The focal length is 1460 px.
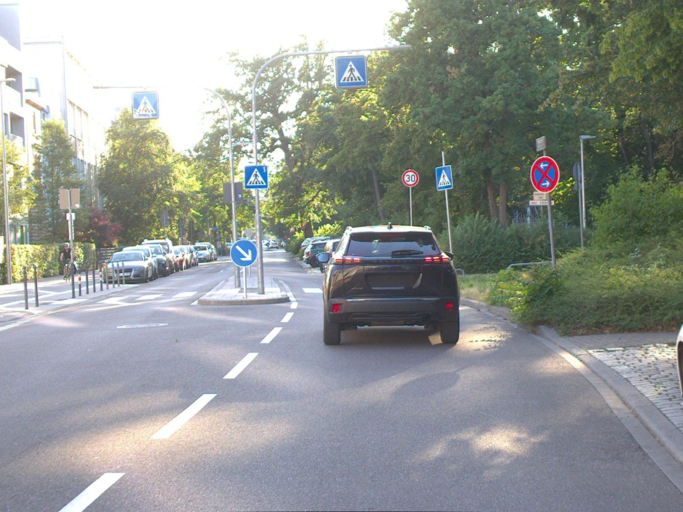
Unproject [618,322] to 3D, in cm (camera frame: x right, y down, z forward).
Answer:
(378, 90, 1998)

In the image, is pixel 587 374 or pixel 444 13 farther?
pixel 444 13

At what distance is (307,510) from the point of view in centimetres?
796

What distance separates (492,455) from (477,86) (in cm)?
4143

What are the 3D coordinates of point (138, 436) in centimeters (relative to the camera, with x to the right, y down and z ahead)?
(-149, 132, 1076)

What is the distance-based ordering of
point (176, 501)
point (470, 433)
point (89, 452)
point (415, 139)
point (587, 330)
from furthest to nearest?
point (415, 139)
point (587, 330)
point (470, 433)
point (89, 452)
point (176, 501)

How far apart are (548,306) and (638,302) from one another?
1461mm

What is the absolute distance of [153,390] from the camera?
45.4 feet

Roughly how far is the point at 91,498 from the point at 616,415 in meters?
5.22

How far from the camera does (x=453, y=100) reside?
50.1 m

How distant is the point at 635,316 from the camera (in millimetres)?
19899

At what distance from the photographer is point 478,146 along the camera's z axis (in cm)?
5245

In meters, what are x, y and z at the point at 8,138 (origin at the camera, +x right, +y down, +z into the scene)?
(-16.49, -5.76, 72.41)

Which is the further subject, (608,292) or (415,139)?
(415,139)

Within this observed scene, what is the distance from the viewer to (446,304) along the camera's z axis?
18.0 m

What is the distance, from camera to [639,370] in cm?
1481

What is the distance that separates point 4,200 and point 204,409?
61265 mm

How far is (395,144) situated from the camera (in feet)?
223

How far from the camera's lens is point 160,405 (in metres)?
12.6

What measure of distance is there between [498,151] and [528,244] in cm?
353

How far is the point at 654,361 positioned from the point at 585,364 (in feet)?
2.52

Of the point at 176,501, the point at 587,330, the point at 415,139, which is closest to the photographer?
the point at 176,501
